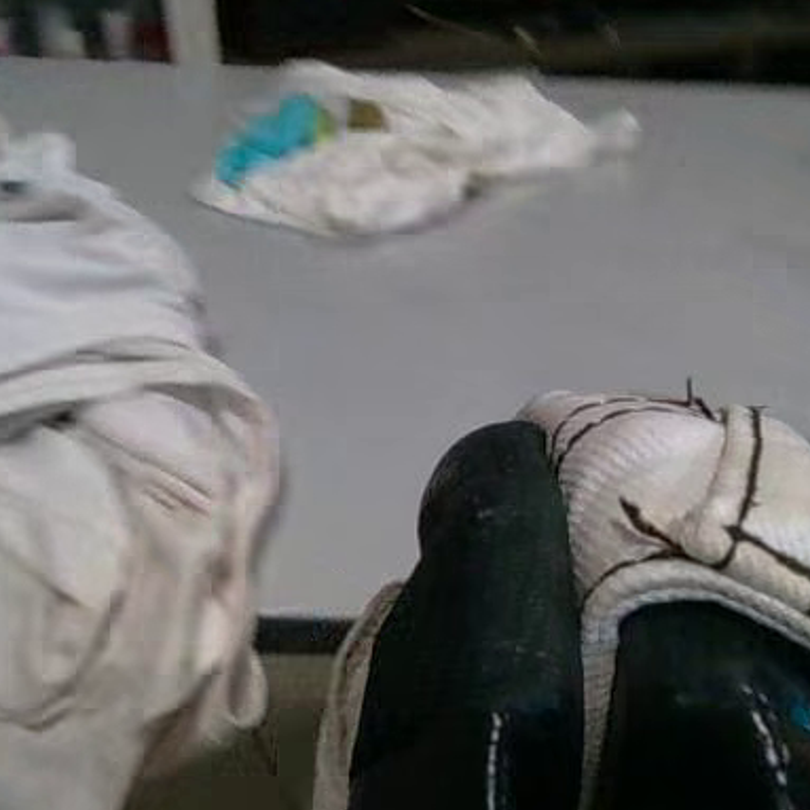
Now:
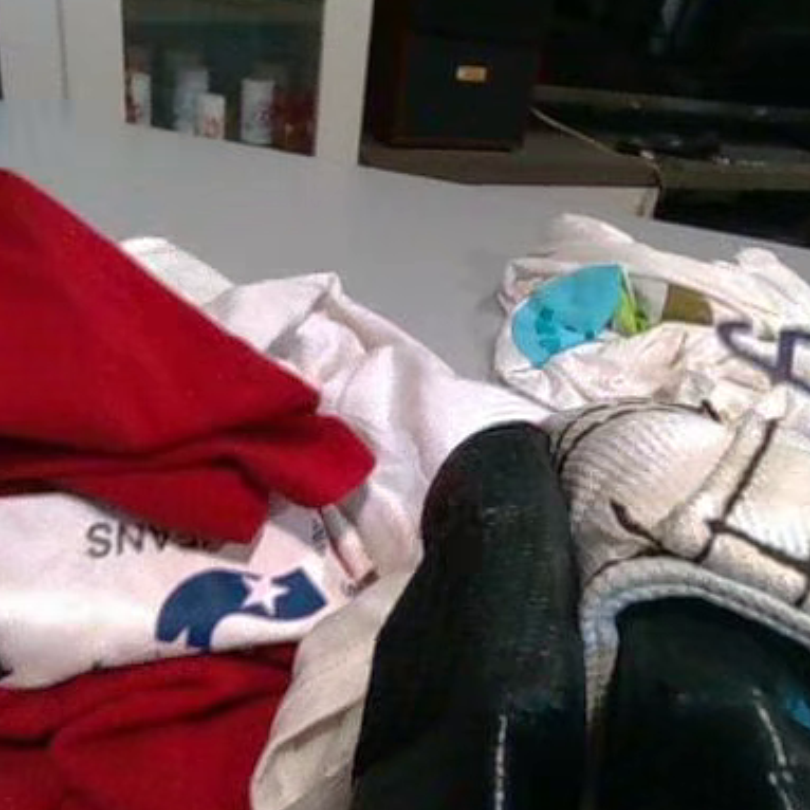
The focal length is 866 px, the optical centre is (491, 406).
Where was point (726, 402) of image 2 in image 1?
[374, 186]
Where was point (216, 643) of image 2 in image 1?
out of view
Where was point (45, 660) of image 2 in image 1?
out of view
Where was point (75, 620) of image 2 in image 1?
out of view
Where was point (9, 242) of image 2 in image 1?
out of view
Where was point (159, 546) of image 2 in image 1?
out of view
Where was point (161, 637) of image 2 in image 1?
out of view
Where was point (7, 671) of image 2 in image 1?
out of view
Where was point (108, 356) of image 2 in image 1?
out of view
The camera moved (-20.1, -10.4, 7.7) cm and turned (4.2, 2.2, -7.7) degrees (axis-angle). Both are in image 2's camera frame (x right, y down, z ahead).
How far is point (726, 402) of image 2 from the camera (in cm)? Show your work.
Same point in image 1: (374, 186)
Lens distortion: small
With the camera's turn undone = (374, 186) rotated by (-4.2, -2.2, 7.7) degrees = (368, 236)
Parallax in x = 368 - 726 = -358 px
Pixels from centre = 368 - 491 = -123 px
Depth = (focal length × move right - pixels from centre × move ahead) / parallax = (866 × (-20.1) - (-123) × 7.7) / (-358) = (-17406.6 - (-947.1)) / (-358) = -16459.5 / (-358) = 46.0 cm
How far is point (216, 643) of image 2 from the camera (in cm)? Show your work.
Same point in image 1: out of view, so can't triangulate
Depth by eye ≈ 23.2 cm
